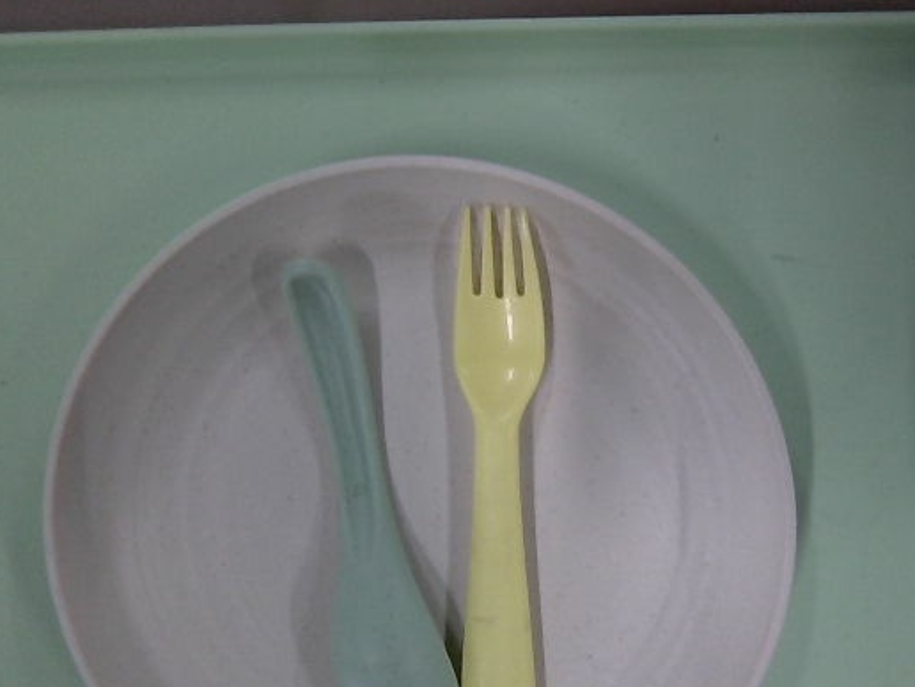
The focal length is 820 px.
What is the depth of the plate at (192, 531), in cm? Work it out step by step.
Real size ≈ 19.6 cm
Opposite edges: (46, 503), (793, 503)
Apparent size = 793 − 46 = 747 px
Distance from the camera = focal length × real size ÷ apparent size = 820 × 19.6 ÷ 747 = 21.5 cm
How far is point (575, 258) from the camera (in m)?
0.224
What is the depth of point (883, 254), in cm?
23.7
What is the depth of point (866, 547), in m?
0.248
